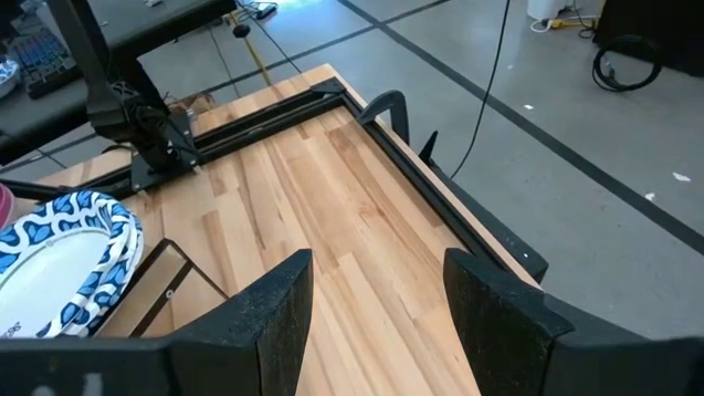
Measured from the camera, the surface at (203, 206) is 61.2 centimetres away.
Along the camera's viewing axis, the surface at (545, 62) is 217.4 centimetres out.
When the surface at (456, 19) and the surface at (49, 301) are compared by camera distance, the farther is the surface at (456, 19).
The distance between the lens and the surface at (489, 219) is 91.9 centimetres.
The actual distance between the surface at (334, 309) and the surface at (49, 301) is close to 28.6 centimetres.
